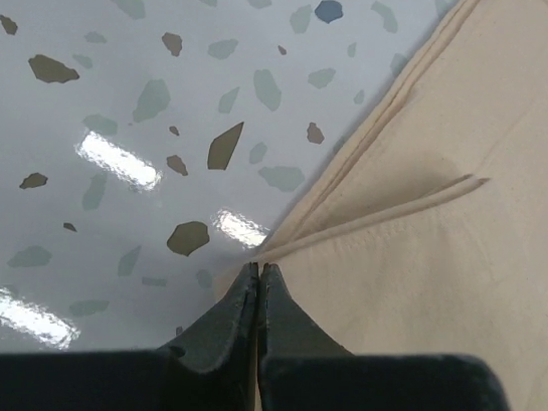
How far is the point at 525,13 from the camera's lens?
0.232 m

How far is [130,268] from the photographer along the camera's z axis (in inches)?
6.68

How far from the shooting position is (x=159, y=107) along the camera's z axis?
0.176 meters

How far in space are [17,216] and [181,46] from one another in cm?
10.1

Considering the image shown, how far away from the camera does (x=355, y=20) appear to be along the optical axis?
0.202 meters

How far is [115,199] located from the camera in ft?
0.557

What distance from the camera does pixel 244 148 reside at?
0.606ft

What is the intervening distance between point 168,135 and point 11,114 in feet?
0.205

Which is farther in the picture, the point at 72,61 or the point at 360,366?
the point at 72,61

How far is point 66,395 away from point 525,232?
0.250 meters

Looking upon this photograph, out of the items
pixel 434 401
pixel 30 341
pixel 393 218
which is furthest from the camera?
pixel 393 218

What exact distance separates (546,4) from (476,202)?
14.6cm

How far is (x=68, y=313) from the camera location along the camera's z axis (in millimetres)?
163

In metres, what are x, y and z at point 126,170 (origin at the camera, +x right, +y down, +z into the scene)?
(-0.064, -0.015, 0.172)

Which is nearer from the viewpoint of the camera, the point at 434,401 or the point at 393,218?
the point at 434,401

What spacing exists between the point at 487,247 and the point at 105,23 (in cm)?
21.1

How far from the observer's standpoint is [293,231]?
0.617 ft

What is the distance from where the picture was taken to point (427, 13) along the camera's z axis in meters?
0.214

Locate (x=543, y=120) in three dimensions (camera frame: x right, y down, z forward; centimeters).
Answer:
(16.3, -5.2, 23.0)

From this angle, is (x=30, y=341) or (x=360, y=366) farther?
(x=30, y=341)

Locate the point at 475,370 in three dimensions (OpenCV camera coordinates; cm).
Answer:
(1.7, 1.4, 3.3)

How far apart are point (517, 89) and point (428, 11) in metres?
0.072

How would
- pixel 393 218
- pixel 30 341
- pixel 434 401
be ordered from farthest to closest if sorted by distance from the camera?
pixel 393 218 → pixel 30 341 → pixel 434 401
